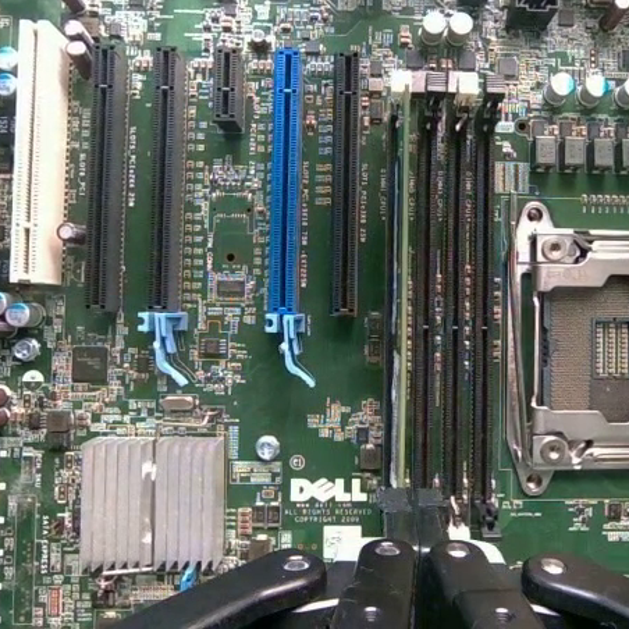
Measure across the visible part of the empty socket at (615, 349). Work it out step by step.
Actual span ~ 8.4 cm
Endpoints: (615, 231), (615, 469)
Apparent span = 469 - 231 = 238 px
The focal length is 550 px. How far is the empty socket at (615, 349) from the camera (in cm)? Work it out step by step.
Distance from the camera = focal length * actual span / apparent span = 550 * 8.4 / 238 = 19.4 cm
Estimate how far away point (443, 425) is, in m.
0.190
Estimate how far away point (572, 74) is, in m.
0.199
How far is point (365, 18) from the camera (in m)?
0.197
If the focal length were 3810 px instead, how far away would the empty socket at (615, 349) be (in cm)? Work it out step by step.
Distance from the camera = focal length * actual span / apparent span = 3810 * 8.4 / 238 = 134.5 cm
